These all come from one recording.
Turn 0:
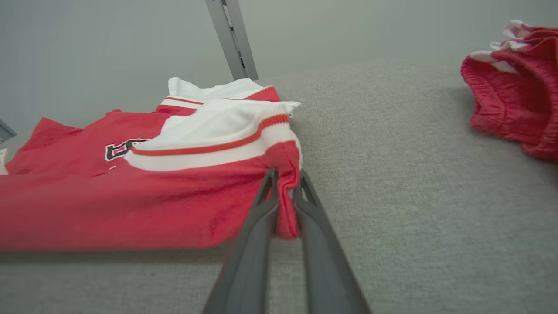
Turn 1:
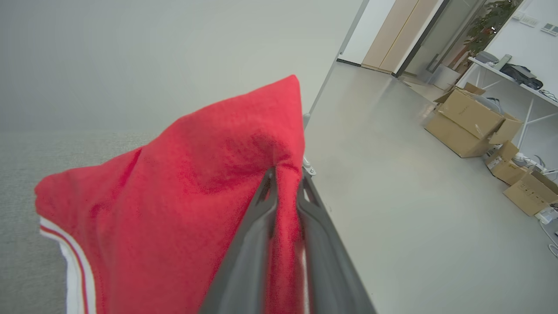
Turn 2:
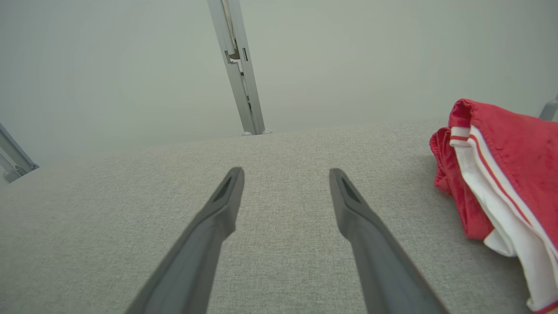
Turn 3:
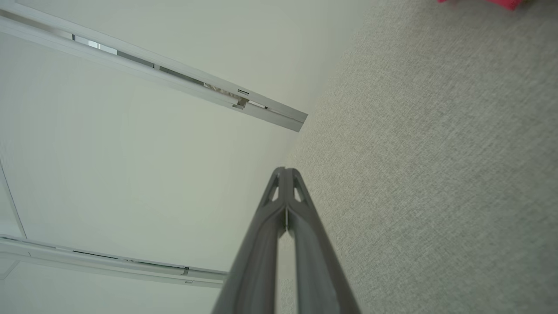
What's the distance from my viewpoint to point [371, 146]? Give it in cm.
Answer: 21.7
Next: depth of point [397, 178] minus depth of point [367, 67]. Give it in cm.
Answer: -8.7
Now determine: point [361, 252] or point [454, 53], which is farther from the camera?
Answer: point [361, 252]
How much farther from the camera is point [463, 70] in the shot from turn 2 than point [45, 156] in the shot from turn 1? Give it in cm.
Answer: 32.6
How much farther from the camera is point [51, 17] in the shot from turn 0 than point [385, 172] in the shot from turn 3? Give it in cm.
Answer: 34.0
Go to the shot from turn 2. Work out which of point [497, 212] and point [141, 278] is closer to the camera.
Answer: point [497, 212]
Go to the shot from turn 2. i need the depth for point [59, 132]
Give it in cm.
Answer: 77.1
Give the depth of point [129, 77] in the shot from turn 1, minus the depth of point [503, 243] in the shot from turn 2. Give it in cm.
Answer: 36.3
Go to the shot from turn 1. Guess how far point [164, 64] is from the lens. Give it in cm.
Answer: 53.4
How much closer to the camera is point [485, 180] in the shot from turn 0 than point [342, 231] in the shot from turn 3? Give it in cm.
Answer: 8.5
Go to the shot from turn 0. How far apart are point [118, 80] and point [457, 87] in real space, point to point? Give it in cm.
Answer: 82.5
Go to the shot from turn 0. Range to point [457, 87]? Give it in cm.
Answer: 22.2
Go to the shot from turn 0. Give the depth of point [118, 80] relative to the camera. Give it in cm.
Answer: 65.4
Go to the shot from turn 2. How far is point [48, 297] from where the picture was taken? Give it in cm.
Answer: 20.4
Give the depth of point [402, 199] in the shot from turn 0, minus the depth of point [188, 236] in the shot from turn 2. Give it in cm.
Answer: 7.1
